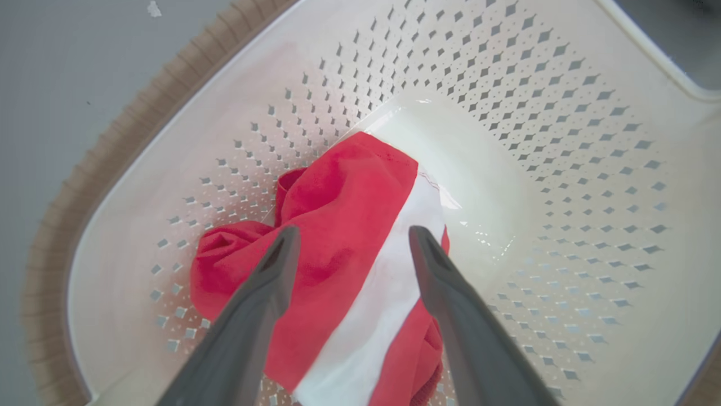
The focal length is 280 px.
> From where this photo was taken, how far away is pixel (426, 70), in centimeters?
Somewhere near 19.6 centimeters.
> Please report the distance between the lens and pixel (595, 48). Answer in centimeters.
12.5 centimeters, roughly.
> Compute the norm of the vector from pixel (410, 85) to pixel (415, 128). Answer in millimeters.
That's roughly 45 millimeters.
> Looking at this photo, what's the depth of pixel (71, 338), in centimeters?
11.2 centimeters or so.
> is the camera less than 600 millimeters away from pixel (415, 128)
Yes.
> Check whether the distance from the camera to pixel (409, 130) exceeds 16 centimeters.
Yes.
